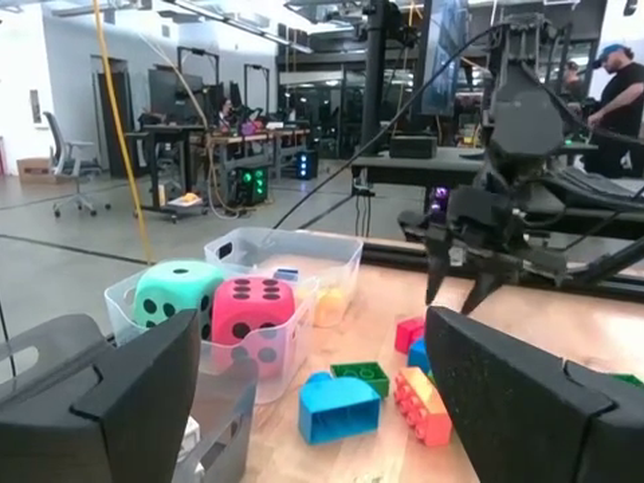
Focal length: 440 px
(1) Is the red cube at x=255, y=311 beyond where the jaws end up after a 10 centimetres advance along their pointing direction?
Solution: Yep
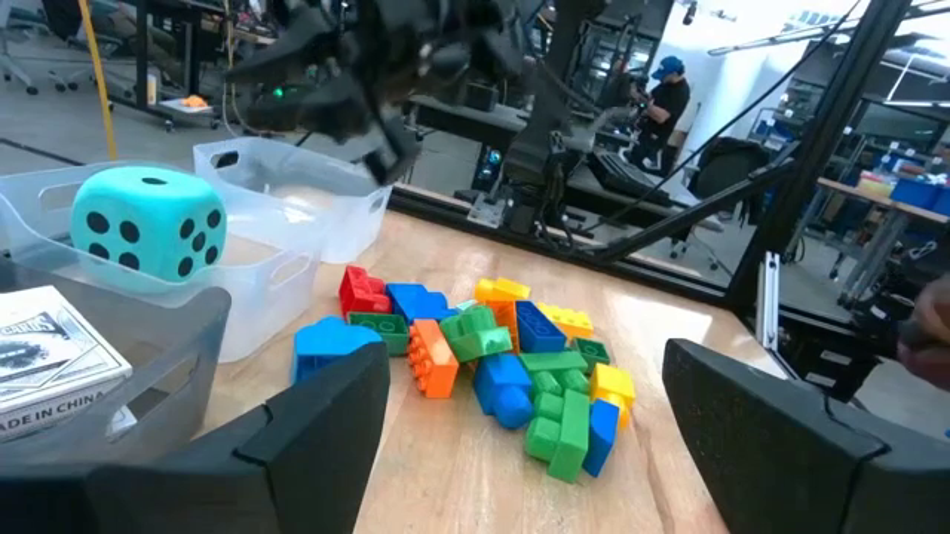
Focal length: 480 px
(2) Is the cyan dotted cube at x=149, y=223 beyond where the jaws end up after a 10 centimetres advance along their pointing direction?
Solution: Yep
